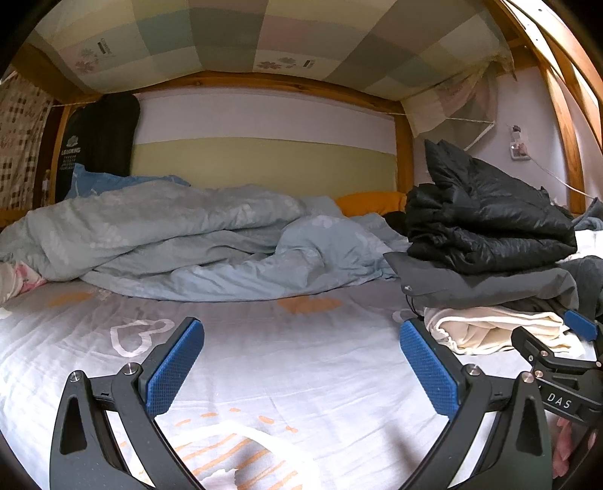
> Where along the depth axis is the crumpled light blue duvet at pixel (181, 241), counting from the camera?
Approximately 572mm.
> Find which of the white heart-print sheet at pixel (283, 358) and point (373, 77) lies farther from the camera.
Point (373, 77) is farther.
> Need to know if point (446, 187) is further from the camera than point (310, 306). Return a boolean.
False
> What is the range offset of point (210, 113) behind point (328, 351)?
That's about 626mm.
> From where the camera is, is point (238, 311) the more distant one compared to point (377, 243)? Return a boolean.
False
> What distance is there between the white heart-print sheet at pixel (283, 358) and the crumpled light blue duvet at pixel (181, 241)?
My estimate is 456mm.
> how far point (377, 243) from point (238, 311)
Straight line: 401mm.
